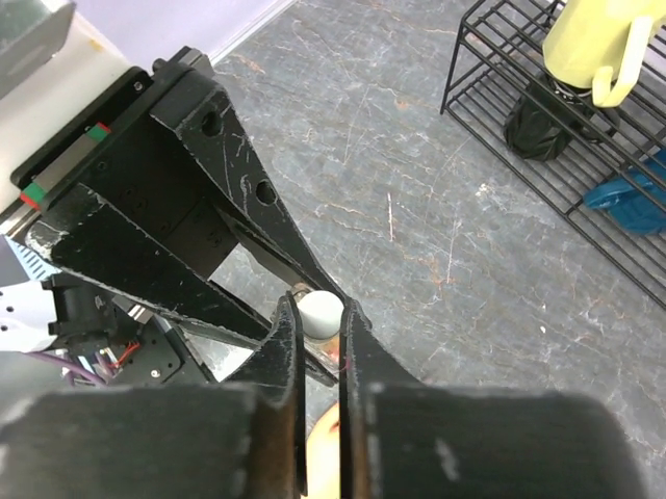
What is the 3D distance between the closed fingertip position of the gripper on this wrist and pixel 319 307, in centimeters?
1.8

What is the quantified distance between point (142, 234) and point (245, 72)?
1.926 feet

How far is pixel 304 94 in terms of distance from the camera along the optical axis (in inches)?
23.93

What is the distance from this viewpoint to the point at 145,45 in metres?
0.61

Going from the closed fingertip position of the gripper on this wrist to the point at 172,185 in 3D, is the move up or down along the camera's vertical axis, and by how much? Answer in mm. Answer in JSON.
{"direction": "up", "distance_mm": 44}

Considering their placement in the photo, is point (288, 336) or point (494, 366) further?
point (494, 366)

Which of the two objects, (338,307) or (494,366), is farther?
(494,366)

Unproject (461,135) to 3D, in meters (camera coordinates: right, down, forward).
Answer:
(0.179, -0.158, 0.558)

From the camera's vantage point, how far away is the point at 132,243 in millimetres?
119

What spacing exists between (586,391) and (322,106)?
0.50 meters

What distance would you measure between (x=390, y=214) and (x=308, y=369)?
1.555 ft

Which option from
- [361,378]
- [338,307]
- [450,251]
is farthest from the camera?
[450,251]

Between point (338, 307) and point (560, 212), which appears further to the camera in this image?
point (560, 212)

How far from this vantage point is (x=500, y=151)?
0.54 metres

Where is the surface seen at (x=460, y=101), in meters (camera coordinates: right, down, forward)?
(0.181, -0.209, 0.567)

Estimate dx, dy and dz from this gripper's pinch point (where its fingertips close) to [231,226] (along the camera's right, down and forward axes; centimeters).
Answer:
(-4.1, -3.1, 2.8)

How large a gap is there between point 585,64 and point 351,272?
1.090 feet

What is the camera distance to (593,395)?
0.46m

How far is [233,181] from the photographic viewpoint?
0.450 ft

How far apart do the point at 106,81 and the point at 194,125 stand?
0.03 meters

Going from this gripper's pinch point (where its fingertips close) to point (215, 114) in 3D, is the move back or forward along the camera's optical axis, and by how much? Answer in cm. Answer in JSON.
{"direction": "back", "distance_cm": 2.6}

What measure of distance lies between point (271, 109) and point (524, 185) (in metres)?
0.38

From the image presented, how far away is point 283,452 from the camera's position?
0.06 m

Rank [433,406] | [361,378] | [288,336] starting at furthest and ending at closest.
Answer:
[288,336]
[361,378]
[433,406]

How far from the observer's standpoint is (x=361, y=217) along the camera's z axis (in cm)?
54.9

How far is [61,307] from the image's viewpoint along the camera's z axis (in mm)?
416

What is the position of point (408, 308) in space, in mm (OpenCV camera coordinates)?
(97, 73, 513)
